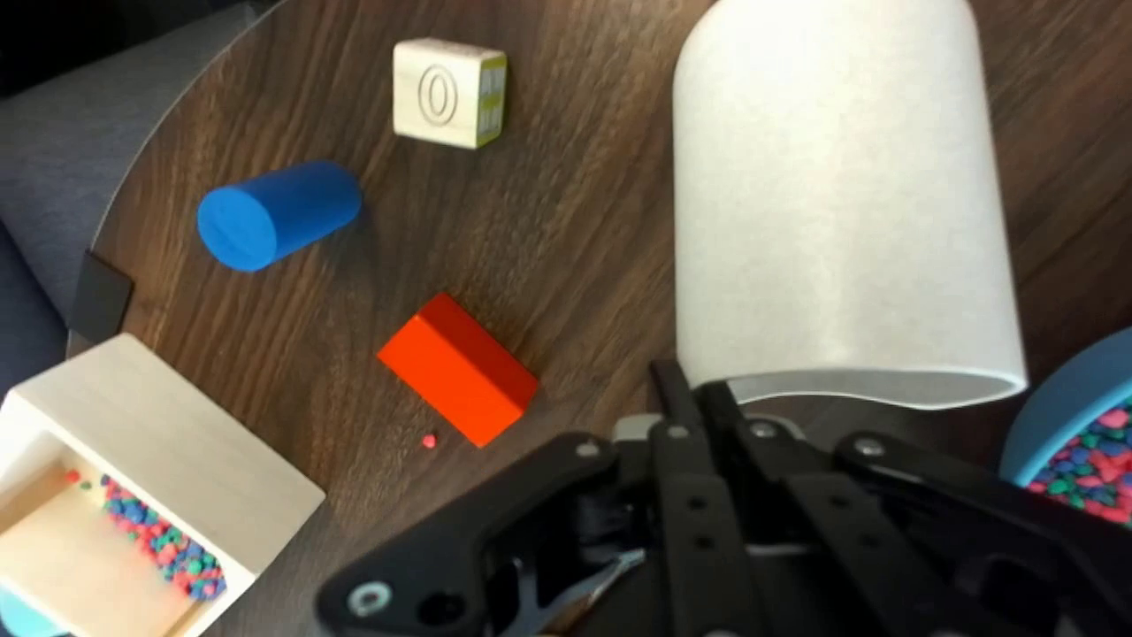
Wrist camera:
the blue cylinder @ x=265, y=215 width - 2.9 cm
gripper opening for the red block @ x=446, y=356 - 3.8 cm
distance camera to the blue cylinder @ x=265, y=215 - 21.7 cm
